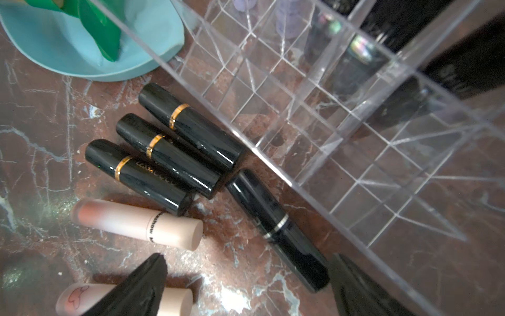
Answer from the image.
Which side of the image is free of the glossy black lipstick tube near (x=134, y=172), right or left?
Right.
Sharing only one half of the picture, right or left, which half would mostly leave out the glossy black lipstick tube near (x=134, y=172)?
Right.
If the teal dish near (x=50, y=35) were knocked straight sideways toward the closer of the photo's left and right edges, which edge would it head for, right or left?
Left.
